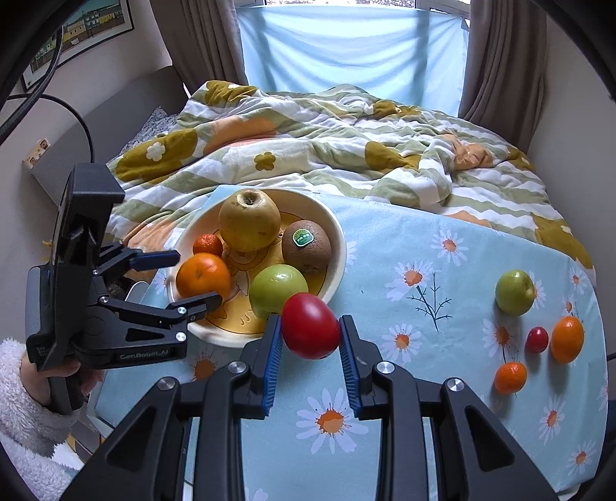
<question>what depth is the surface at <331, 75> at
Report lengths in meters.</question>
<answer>1.057 meters.</answer>
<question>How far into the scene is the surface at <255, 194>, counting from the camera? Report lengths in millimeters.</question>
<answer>244 millimeters.</answer>
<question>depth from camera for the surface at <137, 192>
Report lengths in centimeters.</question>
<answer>63.8 centimeters.</answer>
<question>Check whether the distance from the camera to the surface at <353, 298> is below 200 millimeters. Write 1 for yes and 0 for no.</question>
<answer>0</answer>
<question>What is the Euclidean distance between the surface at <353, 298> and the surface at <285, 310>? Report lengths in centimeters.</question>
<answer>13.5 centimeters.</answer>
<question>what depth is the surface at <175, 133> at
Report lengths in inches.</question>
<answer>26.1 inches.</answer>
